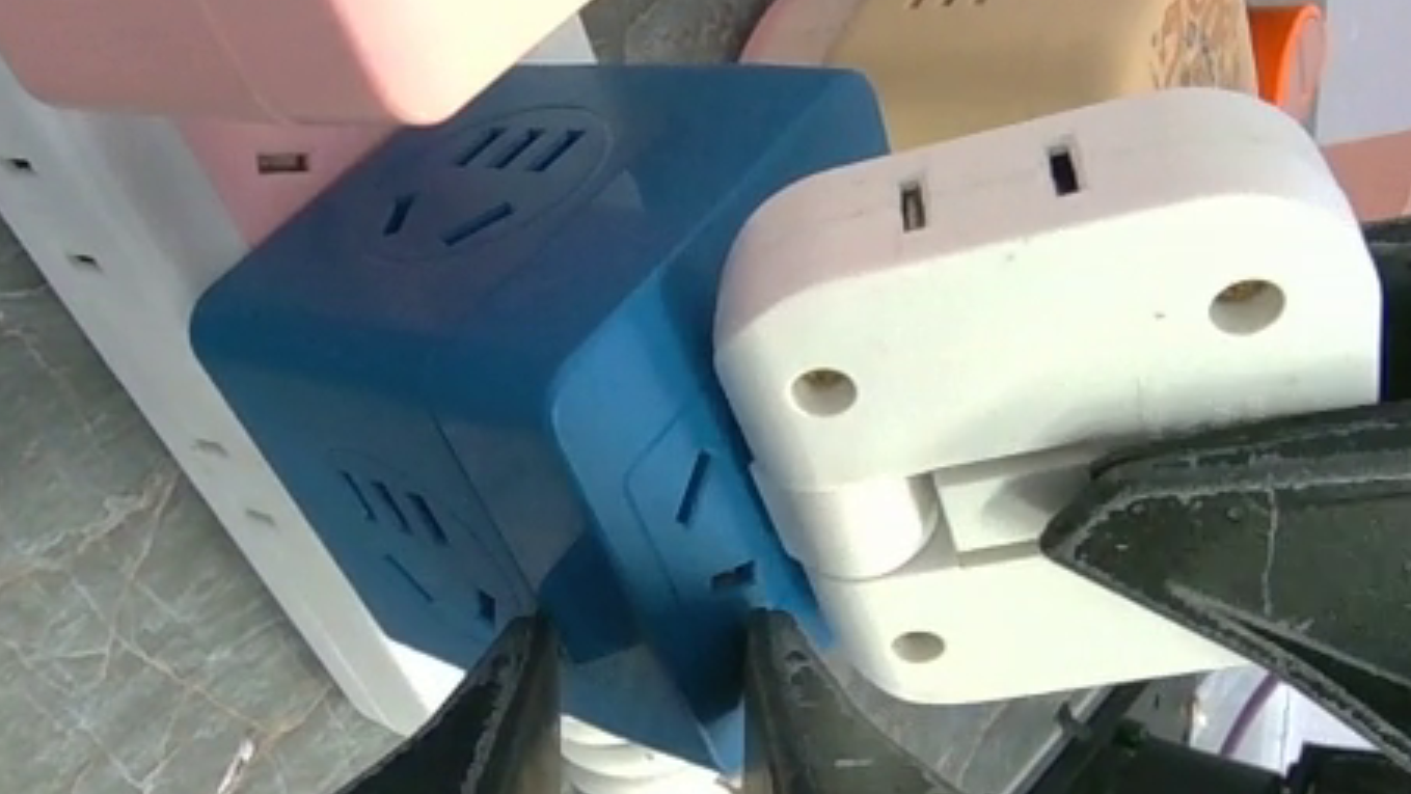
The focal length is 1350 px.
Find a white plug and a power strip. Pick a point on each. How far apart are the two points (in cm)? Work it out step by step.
White plug: at (1051, 319), depth: about 11.6 cm
Power strip: at (70, 194), depth: about 15.1 cm
Difference across the image: about 10.2 cm
Depth difference = 15.1 - 11.6 = 3.5 cm
Distance = sqrt(difference across the image^2 + depth difference^2) = sqrt(10.2^2 + 3.5^2) = 10.8 cm
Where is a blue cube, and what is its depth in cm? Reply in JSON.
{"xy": [506, 350], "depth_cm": 12.7}
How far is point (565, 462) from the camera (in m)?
0.12
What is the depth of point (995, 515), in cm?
13.3
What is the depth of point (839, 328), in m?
0.12
